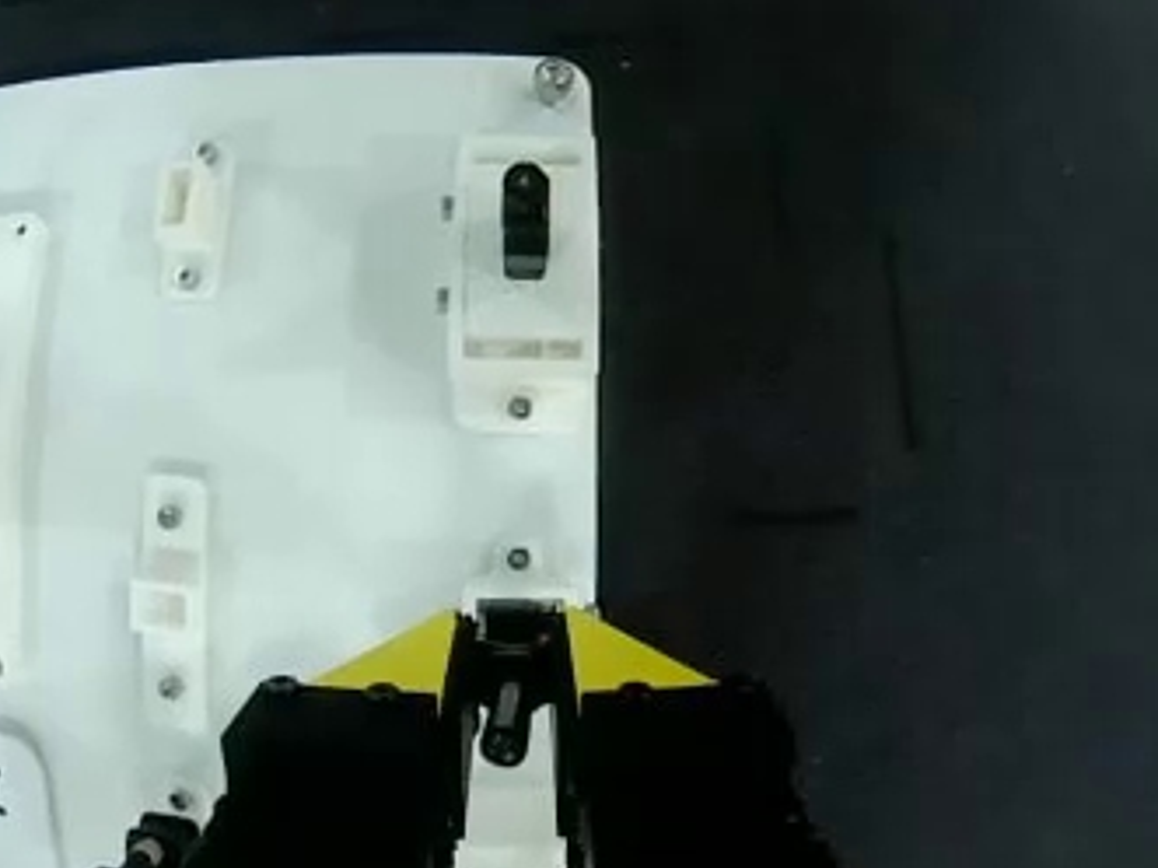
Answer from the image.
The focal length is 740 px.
> Quick check: width of the white block?
(1) 1.4 centimetres
(2) 0.7 centimetres
(3) 2.7 centimetres
(3) 2.7 centimetres
> Looking at this picture, how long is the white block?
(1) 6.3 centimetres
(2) 3.3 centimetres
(1) 6.3 centimetres
> How far is the white block from where the picture was taken?
(1) 14.1 centimetres
(2) 6.6 centimetres
(1) 14.1 centimetres
